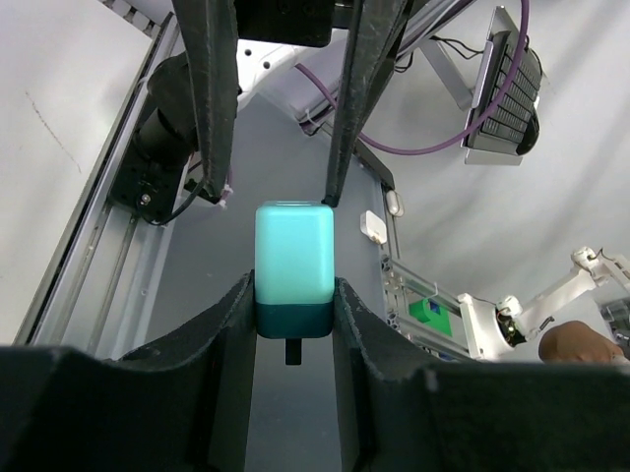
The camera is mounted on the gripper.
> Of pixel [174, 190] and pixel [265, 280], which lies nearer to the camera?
Pixel [265, 280]
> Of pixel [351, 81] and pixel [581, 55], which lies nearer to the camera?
Pixel [351, 81]
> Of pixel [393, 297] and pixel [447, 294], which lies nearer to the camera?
Pixel [393, 297]
